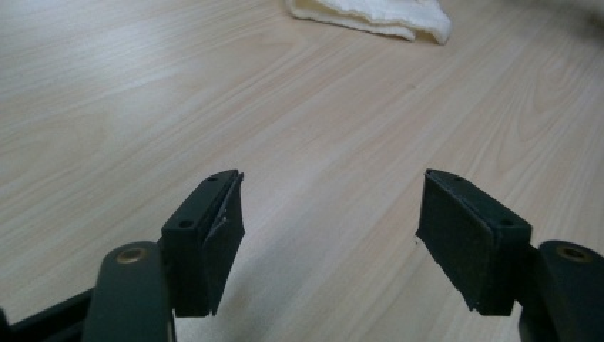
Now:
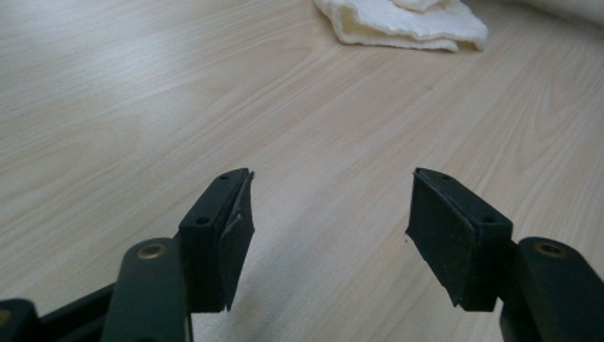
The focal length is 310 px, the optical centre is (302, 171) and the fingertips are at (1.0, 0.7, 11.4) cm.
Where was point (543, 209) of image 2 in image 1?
[522, 212]
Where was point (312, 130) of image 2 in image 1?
[288, 130]
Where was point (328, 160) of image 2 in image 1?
[304, 161]
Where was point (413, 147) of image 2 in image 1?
[392, 148]
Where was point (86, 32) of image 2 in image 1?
[53, 22]
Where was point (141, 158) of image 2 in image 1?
[106, 159]
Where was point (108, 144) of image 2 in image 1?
[71, 143]
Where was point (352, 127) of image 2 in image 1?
[330, 127]
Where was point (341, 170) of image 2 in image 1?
[317, 172]
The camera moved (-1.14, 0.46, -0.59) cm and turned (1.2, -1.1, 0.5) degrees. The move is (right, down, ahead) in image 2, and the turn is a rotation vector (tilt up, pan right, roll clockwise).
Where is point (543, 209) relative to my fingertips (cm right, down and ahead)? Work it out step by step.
Match in image 1: (522, 212)
Lens distortion: small, but the point shifts too little to triangulate reliably
Depth by eye ~ 18.0 cm
Right of the camera ~ 14.2 cm
Down from the camera ~ 2.2 cm
From the fingertips = (right, down, depth) - fingertips = (14.2, 2.2, 18.0) - (1.0, 0.7, 11.4) = (13.2, 1.5, 6.6) cm
Would the fingertips close on that exact spot? no
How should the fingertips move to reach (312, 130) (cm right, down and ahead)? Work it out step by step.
Match in image 1: (288, 130)
Lens distortion: small
Without the rotation = (288, 130) rotated by (-1.2, 1.1, -0.5) degrees = (294, 137)
Disparity in x = 294 - 312 = -18 px
Pixels from centre = 294 - 302 = -8 px
Depth = (focal length * move right - pixels from centre * move ahead) / disparity = (310 * (-1.14) - (-8) * (-0.59)) / (-18) = (-353.4 - 4.72) / (-18) = -358.12 / (-18) = 19.9 cm
Right of the camera = (x - centre x) * depth / focal length = (312 - 302) * 19.9 / 310 = 0.6 cm
Down from the camera = (y - centre y) * depth / focal length = (130 - 171) * 19.9 / 310 = -2.6 cm
From the fingertips = (right, down, depth) - fingertips = (0.6, -2.6, 19.9) - (1.0, 0.7, 11.4) = (-0.4, -3.3, 8.5) cm
Would the fingertips close on that exact spot? no
